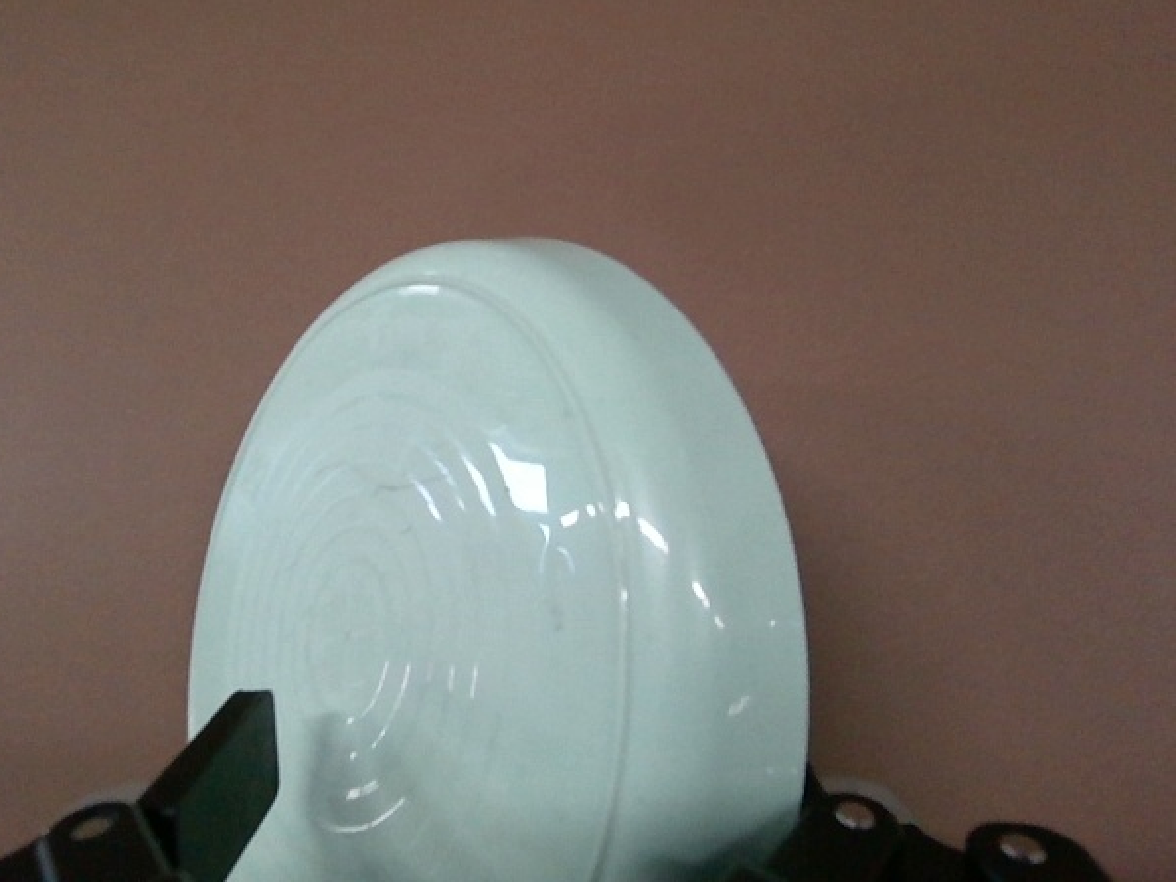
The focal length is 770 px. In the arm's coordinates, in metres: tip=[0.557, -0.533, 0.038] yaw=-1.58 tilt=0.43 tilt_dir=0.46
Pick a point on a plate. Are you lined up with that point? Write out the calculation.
Plate: at (501, 574)
Where the gripper would land: (501, 705)
Offset right in the image ~ 0.015 m
Offset up in the image ~ 0.023 m
Image right, in the arm's axes = (cos(yaw), sin(yaw)) = (cos(-1.58), sin(-1.58)) = (-0.009, -1.000)
Image up, in the arm's axes = (-sin(yaw), cos(yaw)) = (1.000, -0.009)
Move = offset right * image right + offset up * image up = 0.015 * (-0.009, -1.000) + 0.023 * (1.000, -0.009) = (0.023, -0.015) m
Goal = tip + move = (0.557, -0.533) + (0.023, -0.015) = (0.580, -0.548) m
Distance to move = sqrt(0.023**2 + (-0.015)**2) = 0.027 m
Lined up (within 0.02 m)? 0.027 >= 0.02, so no
